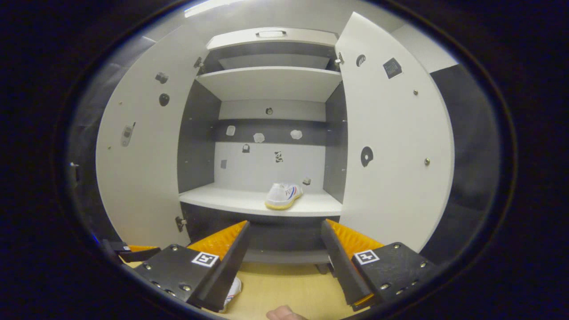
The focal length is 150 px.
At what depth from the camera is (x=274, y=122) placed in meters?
0.61

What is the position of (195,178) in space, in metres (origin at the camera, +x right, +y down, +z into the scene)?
(-0.337, 0.063, 0.454)

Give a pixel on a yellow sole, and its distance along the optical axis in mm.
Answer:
(277, 207), 332 mm

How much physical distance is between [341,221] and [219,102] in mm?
713

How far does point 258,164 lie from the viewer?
2.022ft

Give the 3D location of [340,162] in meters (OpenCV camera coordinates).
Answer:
(0.169, -0.004, 0.411)

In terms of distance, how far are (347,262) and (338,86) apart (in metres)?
0.53

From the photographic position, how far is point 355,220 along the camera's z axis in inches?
9.16

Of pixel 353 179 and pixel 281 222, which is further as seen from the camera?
pixel 281 222

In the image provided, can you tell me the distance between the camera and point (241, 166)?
2.021 feet

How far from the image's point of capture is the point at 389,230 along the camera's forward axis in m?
0.13

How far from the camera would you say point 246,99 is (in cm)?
59.0

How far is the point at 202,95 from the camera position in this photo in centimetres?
41.0

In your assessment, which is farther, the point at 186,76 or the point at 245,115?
the point at 245,115

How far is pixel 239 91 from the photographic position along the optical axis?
494 mm

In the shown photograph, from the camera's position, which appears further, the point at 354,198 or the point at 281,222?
the point at 281,222

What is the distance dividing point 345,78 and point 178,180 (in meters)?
0.59
